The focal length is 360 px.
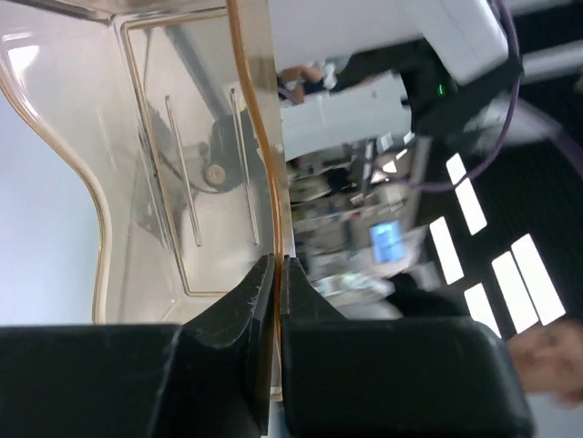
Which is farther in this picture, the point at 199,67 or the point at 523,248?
the point at 523,248

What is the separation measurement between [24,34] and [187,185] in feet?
0.314

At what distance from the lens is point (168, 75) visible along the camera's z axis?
0.157 m

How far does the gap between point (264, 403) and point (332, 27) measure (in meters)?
0.900

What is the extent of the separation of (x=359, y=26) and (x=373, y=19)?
0.119ft

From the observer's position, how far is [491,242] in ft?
10.849

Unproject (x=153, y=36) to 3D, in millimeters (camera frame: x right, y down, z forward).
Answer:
(-60, -78, 151)

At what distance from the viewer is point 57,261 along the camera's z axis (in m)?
0.315

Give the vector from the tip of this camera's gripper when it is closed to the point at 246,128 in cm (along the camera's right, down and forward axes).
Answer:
(-1.6, -6.1, 1.6)

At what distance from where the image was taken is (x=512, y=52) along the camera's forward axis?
0.352 meters

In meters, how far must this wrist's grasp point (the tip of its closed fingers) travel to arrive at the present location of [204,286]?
0.075

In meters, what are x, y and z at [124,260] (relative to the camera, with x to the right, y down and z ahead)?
(-0.090, 0.022, 0.186)

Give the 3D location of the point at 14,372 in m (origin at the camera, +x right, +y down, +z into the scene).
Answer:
(-0.025, 0.014, 0.031)

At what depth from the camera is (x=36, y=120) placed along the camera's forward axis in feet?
0.568

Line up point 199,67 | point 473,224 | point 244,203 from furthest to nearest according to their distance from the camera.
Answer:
point 473,224
point 244,203
point 199,67

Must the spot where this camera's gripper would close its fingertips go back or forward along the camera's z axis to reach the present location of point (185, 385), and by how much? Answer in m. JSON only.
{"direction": "back", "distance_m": 0.108}

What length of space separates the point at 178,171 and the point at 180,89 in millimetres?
38

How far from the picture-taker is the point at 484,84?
0.380m

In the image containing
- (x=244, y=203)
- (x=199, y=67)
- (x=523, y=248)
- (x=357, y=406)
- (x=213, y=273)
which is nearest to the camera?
(x=357, y=406)

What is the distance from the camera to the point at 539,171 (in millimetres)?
3114

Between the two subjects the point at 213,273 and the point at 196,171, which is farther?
the point at 213,273

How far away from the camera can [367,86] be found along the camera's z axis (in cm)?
43.2

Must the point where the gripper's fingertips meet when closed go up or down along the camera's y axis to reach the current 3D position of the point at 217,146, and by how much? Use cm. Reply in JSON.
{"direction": "up", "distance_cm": 5.3}

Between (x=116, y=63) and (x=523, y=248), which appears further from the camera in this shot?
(x=523, y=248)

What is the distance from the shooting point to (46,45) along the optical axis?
6.13 inches

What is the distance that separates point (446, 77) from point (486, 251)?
3384 mm

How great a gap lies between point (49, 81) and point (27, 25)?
0.024 m
